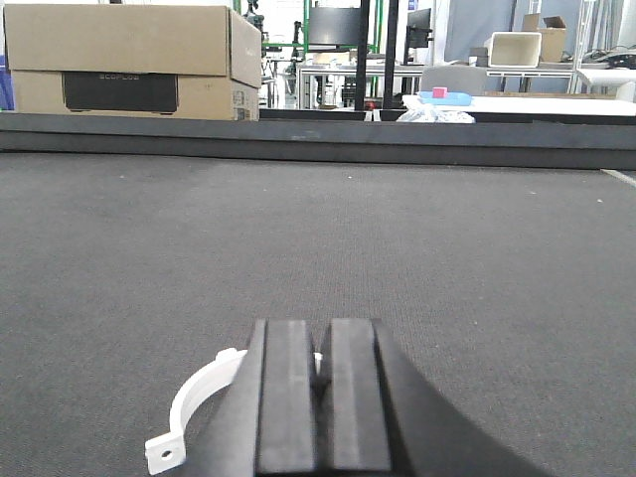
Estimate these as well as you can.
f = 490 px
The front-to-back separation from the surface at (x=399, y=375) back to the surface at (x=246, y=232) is 0.55 metres.
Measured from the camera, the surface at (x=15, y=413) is 0.33 metres away.
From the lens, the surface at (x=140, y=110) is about 1.02 metres away.
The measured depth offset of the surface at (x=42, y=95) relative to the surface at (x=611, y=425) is 0.72 metres.
